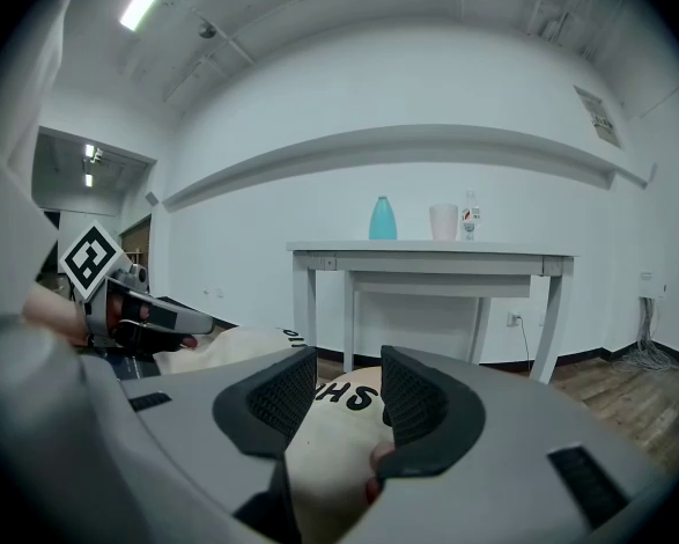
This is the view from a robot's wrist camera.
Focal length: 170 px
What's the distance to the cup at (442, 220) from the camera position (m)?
Estimated at 0.393 meters.

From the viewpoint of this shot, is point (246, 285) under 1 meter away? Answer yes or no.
no

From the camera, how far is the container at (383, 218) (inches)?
It's roughly 18.1 inches from the lens.

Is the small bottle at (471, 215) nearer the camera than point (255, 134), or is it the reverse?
The small bottle at (471, 215) is the nearer one.

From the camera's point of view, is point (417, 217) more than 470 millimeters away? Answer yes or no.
yes

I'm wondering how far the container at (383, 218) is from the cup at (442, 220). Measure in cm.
Around 15.8 centimeters, point to point.

